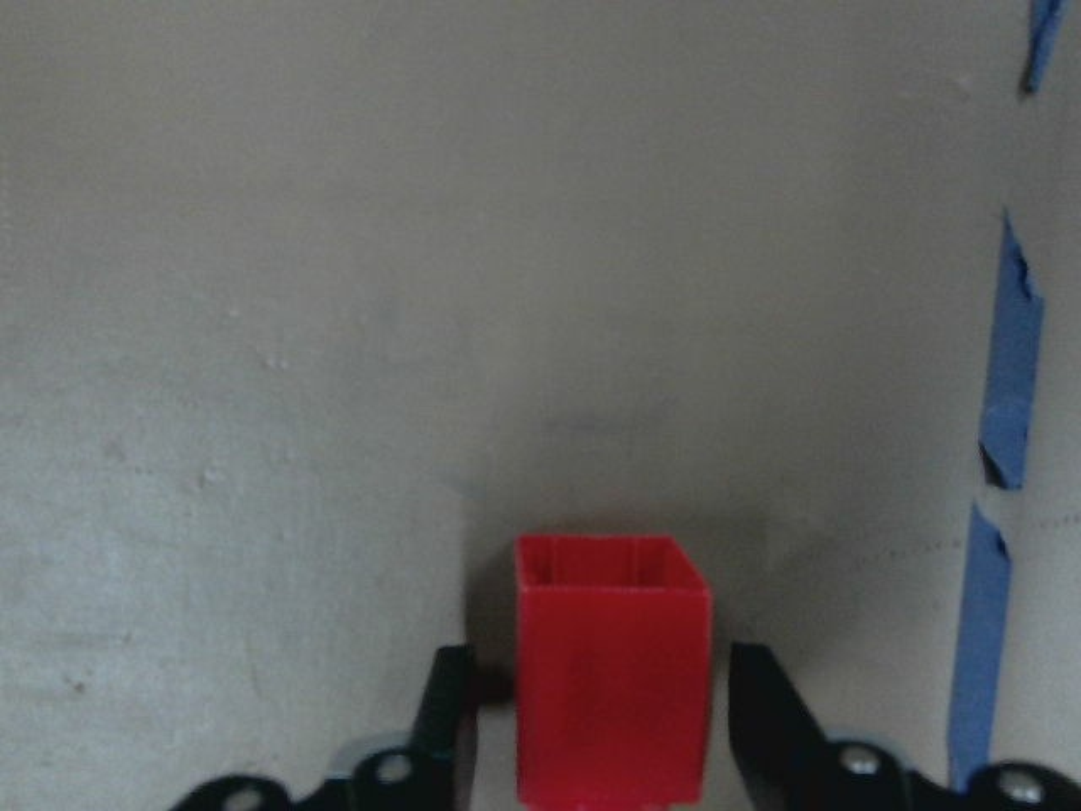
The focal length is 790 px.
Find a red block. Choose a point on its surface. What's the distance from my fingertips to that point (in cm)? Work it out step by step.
Where the fingertips would meet: at (601, 688), depth ≈ 16.0 cm
Red block: at (613, 609), depth ≈ 12.6 cm
Ahead = object depth - fingertip depth = 12.6 - 16.0 = -3.4 cm
Right of the fingertips ≈ -0.1 cm
Down from the fingertips ≈ -2.5 cm
Straight-line distance = √(ahead² + right² + down²) = √((-3.4)² + (-0.1)² + (-2.5)²) = 4.2 cm
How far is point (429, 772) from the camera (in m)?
0.111
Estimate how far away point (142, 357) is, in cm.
14.8
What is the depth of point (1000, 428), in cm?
15.9
